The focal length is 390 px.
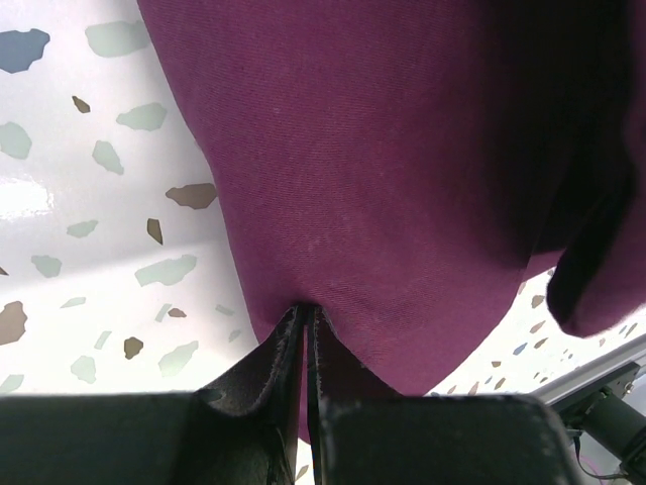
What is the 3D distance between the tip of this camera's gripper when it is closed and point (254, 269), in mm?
25

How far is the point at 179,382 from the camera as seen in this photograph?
20.2 centimetres

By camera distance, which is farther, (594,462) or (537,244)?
(594,462)

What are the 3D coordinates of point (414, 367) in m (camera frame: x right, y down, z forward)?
(0.041, 0.058, 0.188)

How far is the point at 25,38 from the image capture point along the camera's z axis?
11.8 centimetres

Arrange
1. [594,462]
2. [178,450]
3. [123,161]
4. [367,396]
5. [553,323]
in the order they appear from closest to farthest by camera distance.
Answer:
[178,450]
[367,396]
[123,161]
[553,323]
[594,462]

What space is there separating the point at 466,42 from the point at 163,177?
0.418ft

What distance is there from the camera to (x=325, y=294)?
14.9 centimetres

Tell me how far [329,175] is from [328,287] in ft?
0.14

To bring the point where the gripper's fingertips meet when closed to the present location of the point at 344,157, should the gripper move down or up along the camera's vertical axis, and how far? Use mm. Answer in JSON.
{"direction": "up", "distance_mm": 56}

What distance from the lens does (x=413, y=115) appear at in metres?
0.15

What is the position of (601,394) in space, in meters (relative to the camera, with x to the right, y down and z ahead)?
(0.354, 0.194, 0.507)

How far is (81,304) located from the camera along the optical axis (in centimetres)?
16.1

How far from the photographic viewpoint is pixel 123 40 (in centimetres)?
12.9

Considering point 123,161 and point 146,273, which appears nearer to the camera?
point 123,161

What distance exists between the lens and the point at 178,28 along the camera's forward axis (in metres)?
0.12

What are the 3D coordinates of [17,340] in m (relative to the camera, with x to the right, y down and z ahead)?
(-0.125, 0.038, 0.156)

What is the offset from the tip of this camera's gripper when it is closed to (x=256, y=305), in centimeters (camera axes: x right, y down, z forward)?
(-2.1, -0.1, 0.8)

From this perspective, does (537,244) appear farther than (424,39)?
Yes

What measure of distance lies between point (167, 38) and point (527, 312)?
34.4cm

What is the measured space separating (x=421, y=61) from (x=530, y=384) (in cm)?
40.4

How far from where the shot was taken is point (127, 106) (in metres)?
0.14

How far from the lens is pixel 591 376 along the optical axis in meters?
0.50

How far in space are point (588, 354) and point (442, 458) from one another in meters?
0.54

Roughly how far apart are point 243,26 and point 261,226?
62 millimetres

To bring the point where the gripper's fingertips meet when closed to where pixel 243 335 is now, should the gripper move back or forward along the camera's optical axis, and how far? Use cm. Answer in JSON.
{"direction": "forward", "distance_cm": 6.0}

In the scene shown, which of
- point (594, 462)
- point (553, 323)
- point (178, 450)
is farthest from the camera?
point (594, 462)
